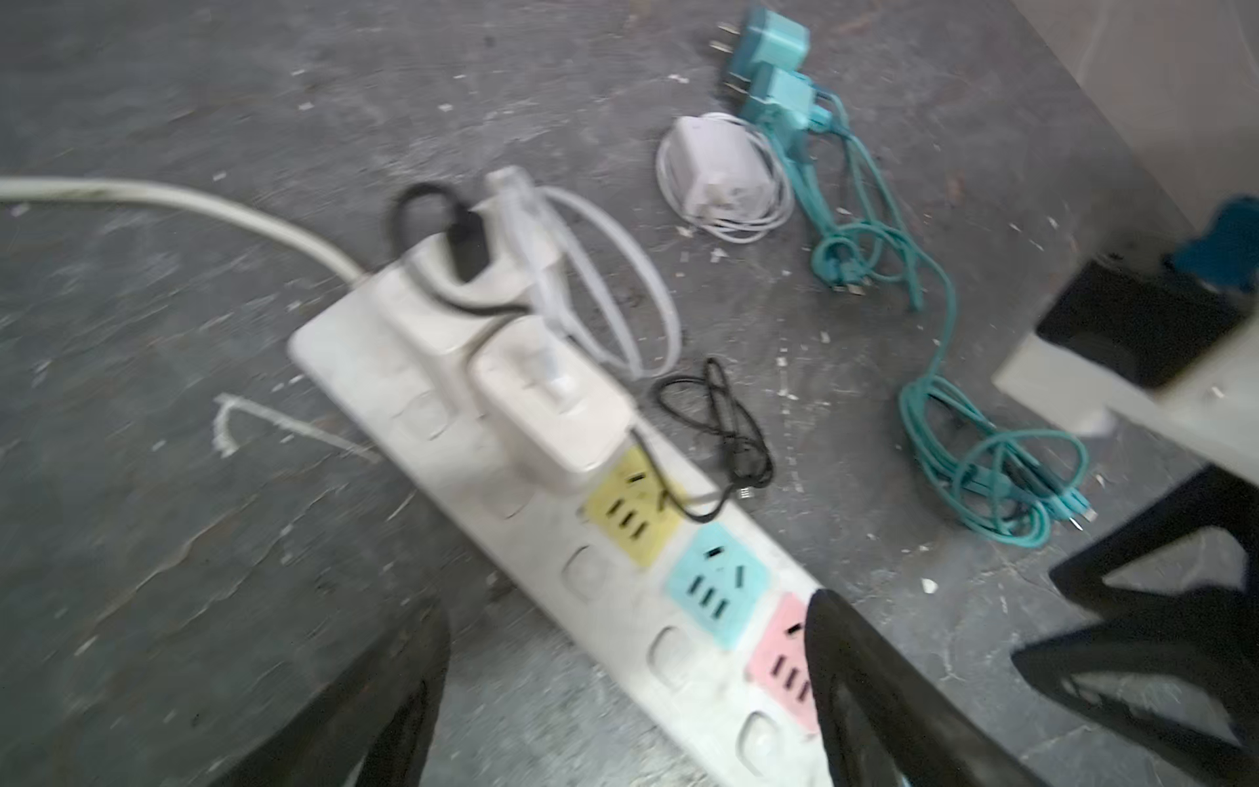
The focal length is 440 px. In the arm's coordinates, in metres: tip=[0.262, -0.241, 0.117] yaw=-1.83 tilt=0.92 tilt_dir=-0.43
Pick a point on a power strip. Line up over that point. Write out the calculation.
Power strip: pixel (666, 594)
Where the gripper would land: (583, 613)
Gap right in the picture ≈ 0.032 m
Gap up in the picture ≈ 0.005 m
Picture right, in the arm's axes = (cos(yaw), sin(yaw)) = (cos(-1.83), sin(-1.83)) = (-0.256, -0.967)
Picture up, in the arm's axes = (-sin(yaw), cos(yaw)) = (0.967, -0.256)
Move = gap right · picture right + gap up · picture up = 0.032 · (-0.256, -0.967) + 0.005 · (0.967, -0.256) = (-0.003, -0.032) m
Goal = tip + move = (0.262, -0.241) + (-0.003, -0.032) = (0.259, -0.273) m
Distance to move = √((-0.003)² + (-0.032)²) = 0.032 m
Lined up already (within 0.02 m)? 0.032 ≥ 0.02, so no
